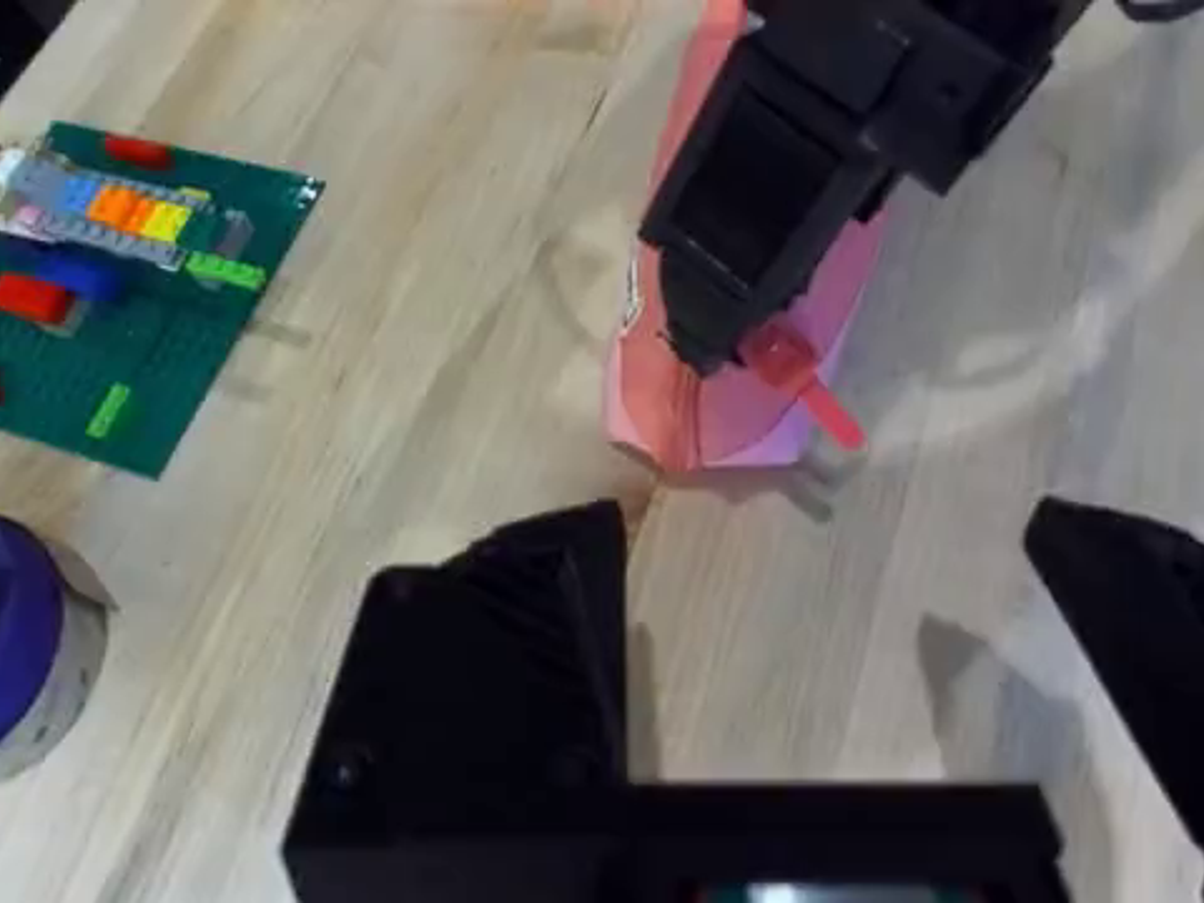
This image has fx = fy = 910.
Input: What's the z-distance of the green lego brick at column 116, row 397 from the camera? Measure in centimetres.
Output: About 39 centimetres.
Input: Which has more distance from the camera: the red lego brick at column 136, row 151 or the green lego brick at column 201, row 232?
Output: The more distant is the red lego brick.
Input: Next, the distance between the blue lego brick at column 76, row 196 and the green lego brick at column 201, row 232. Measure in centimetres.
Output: It comes to 6 centimetres.
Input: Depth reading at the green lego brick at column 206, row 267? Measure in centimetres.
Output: Maybe 35 centimetres.
